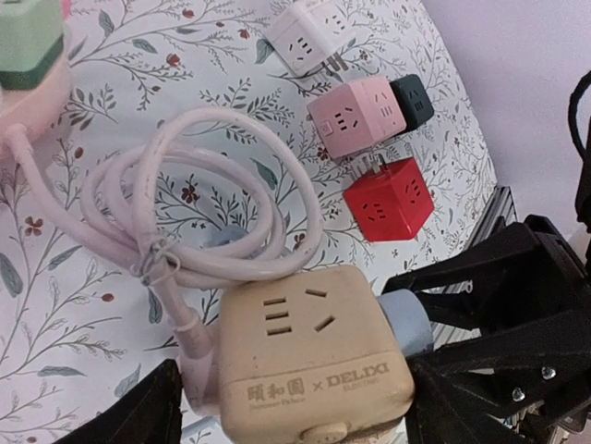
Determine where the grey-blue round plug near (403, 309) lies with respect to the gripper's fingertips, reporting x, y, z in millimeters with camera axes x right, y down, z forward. (40, -19, 15)
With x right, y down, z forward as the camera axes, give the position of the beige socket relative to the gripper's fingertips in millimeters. (6, -11, -15)
